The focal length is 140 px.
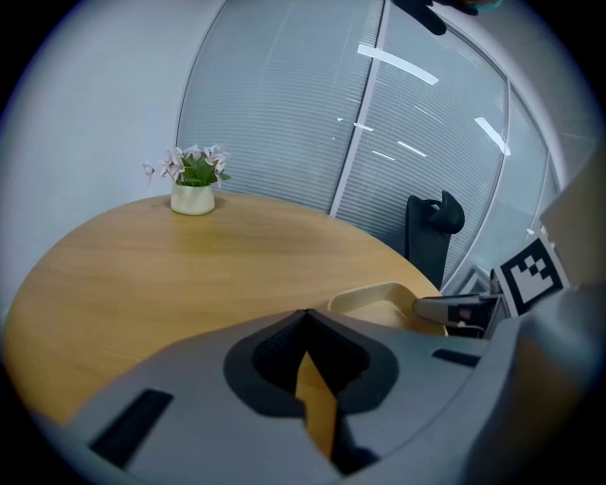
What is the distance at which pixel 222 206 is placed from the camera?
1.385 feet

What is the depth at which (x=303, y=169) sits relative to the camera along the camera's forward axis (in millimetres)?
641

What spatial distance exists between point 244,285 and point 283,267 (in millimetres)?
74

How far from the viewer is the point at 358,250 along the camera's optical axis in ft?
1.219

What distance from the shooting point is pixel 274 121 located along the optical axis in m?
0.548

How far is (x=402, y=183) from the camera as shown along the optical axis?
608 millimetres

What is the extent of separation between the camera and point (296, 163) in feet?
2.076

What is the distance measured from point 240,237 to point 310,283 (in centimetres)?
17.4

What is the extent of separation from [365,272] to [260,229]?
25.9cm

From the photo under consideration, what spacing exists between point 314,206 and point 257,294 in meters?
0.610

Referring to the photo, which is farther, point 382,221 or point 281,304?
point 382,221

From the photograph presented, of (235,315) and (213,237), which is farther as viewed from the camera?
(213,237)

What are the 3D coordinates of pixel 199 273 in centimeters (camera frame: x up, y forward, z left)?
(-4.3, 17.5, 14.8)

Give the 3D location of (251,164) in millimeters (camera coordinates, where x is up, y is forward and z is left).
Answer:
(403, 650, 266)

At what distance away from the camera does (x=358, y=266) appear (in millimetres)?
296

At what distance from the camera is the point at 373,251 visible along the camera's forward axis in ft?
1.292

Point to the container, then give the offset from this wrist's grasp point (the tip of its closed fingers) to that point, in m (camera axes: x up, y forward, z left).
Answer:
(379,298), offset (-0.033, 0.088, -0.109)
